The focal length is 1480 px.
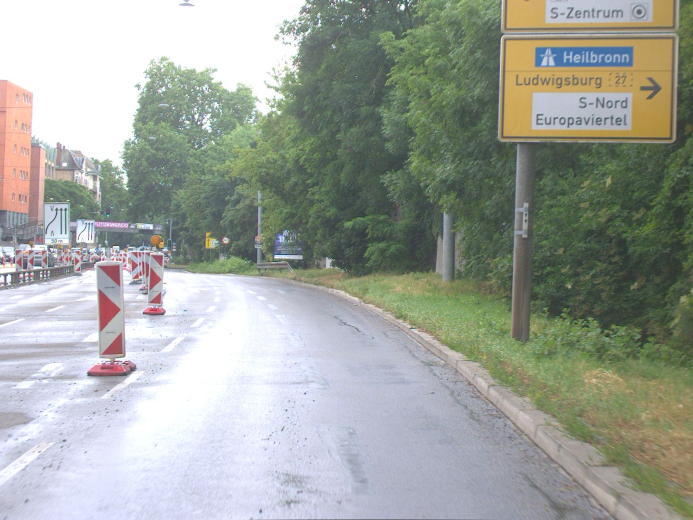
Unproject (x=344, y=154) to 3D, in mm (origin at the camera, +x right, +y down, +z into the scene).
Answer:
(-72, -3957, 56284)

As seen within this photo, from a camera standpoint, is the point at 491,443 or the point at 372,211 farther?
the point at 372,211

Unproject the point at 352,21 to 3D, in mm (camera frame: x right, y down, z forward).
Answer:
(204, -8267, 51644)

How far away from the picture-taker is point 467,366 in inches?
666

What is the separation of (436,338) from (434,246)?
28076 mm

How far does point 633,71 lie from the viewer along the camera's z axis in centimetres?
1914

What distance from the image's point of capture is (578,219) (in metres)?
26.7

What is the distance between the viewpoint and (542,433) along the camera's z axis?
11254 mm

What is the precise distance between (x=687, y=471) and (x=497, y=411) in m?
4.21

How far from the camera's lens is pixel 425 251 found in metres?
50.5

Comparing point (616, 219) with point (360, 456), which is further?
point (616, 219)

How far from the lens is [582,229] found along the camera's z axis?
86.3ft

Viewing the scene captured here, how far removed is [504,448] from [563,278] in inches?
629

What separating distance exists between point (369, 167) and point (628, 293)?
27933 millimetres

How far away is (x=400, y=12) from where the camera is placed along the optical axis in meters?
51.3

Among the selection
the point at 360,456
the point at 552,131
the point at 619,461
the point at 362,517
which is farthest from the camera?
the point at 552,131

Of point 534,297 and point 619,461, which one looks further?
point 534,297

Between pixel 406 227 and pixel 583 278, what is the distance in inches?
938

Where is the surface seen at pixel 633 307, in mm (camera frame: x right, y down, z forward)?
(4853, 790, 25061)

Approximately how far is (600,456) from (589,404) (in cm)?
248

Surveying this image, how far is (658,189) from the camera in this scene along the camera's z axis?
25.7 meters

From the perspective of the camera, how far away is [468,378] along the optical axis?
53.6 ft

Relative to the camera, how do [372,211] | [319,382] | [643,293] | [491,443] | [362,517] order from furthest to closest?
[372,211] > [643,293] > [319,382] > [491,443] > [362,517]
